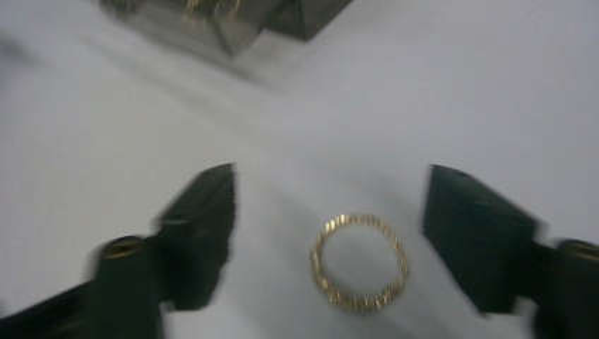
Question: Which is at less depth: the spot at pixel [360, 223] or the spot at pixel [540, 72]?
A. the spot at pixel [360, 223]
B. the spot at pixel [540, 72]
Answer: A. the spot at pixel [360, 223]

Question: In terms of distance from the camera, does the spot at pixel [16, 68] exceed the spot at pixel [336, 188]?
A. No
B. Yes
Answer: B. Yes

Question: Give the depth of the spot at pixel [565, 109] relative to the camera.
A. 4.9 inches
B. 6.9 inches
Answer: B. 6.9 inches

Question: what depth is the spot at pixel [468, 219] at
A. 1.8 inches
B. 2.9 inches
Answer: B. 2.9 inches

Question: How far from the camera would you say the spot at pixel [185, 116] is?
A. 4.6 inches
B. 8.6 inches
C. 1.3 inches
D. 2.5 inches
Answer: B. 8.6 inches

